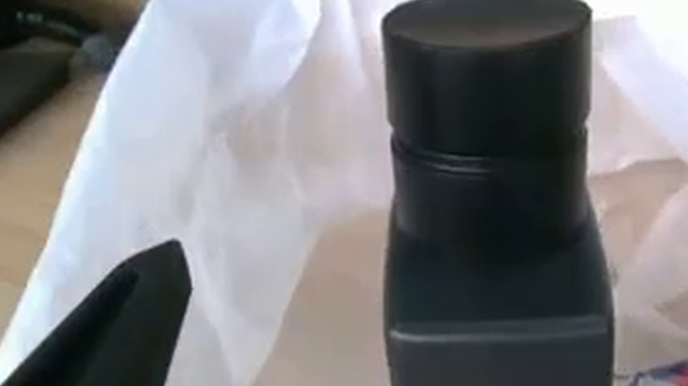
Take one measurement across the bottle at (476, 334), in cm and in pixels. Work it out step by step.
Physical size ≈ 3.2 cm
Edge pixels: (387, 334), (613, 334)
Apparent size = 613 − 387 = 226 px
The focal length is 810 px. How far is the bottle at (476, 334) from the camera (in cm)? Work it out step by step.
Distance = focal length × physical size / apparent size = 810 × 3.2 / 226 = 11.5 cm
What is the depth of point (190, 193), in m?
0.216
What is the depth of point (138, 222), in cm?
19.2
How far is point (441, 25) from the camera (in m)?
0.113
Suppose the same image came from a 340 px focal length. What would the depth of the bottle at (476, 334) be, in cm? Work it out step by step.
Distance = focal length × physical size / apparent size = 340 × 3.2 / 226 = 4.8 cm
